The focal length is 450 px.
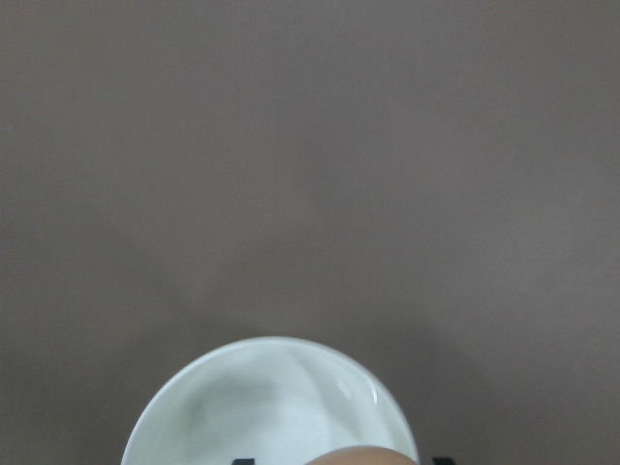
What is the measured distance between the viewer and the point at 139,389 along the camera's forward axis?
21.1 centimetres

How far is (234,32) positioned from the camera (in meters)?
0.215

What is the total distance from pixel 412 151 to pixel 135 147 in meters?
0.132

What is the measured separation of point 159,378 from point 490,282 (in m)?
0.166

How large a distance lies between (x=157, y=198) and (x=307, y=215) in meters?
0.071

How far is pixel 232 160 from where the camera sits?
0.215m

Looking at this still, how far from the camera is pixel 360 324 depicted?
217mm

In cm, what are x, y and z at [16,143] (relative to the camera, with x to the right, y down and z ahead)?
(-13.7, -4.3, 20.9)

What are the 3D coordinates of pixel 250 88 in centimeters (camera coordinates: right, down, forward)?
(-2.9, -7.0, 21.5)

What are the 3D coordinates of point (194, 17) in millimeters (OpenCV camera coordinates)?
(-55, -103, 214)

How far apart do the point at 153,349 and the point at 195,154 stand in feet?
0.308

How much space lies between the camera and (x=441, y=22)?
0.725 ft

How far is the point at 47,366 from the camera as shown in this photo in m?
0.209

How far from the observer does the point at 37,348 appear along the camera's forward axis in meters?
0.209

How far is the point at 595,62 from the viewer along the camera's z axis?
0.741 feet

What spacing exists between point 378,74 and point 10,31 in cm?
17.4

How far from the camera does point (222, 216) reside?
0.703 ft

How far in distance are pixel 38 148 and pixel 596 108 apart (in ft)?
0.893
